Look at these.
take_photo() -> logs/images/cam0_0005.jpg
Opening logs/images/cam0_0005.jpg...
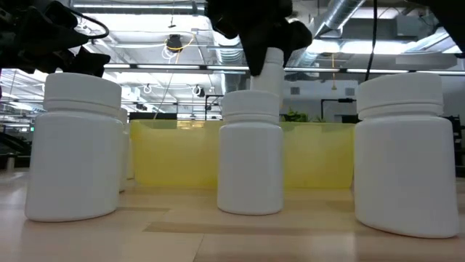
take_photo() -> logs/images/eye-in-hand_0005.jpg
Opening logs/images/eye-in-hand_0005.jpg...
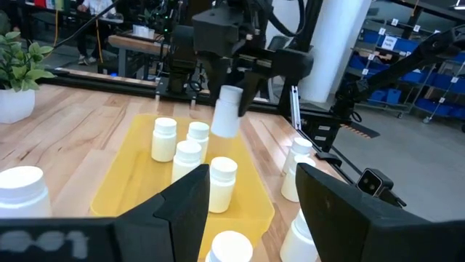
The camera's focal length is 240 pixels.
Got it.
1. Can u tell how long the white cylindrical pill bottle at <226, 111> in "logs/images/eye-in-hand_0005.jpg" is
roughly 7 centimetres
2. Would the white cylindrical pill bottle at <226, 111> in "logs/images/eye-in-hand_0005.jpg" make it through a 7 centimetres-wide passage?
yes
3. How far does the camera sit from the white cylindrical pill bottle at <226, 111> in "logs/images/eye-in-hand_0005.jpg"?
roughly 33 centimetres
